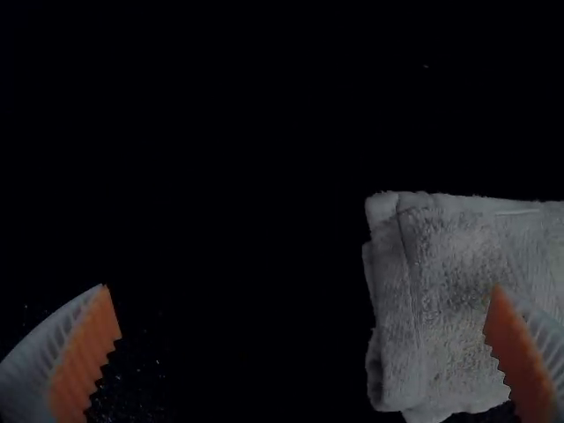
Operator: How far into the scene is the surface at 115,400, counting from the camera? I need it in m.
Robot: approximately 0.179 m
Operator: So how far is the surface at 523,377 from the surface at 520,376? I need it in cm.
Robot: approximately 0.2 cm
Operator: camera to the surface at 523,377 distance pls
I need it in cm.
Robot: approximately 9.5 cm
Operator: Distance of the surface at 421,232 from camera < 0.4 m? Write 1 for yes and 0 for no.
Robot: 1
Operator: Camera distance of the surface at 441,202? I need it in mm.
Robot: approximately 175 mm
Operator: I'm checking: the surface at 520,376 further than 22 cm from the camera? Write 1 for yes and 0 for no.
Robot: 0
